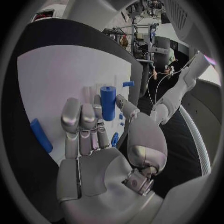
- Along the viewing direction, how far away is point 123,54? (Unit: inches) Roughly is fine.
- Point 123,54 sits about 8 inches away.
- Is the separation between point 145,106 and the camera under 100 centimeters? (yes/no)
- no
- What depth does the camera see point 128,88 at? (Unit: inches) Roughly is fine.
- About 13 inches.
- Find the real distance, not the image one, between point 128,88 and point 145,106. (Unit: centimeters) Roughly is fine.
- Estimated: 207 centimeters.
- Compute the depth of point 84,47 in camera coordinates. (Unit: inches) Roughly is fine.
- About 4 inches from the camera.
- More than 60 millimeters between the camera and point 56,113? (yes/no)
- yes
